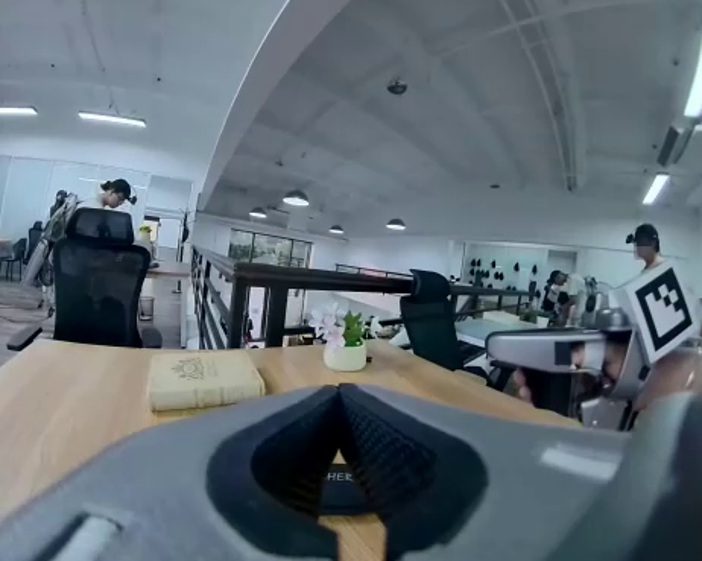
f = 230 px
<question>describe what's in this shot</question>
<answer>A gripper with dark fingers is over a light wooden desk holding a cream book and a small white pot of flowers, with a second device carrying a black-and-white marker on the right and people, office chairs and a railing in the bright room behind.</answer>
<question>Depth-wise, how much farther is pixel x=409, y=172 than the spot located at x=338, y=482 (m)? Tell me briefly.</question>
<answer>About 4.97 metres.</answer>
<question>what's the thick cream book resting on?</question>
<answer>the light wooden desk</answer>
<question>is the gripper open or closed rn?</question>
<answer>The gripper looks closed, with its fingertips meeting.</answer>
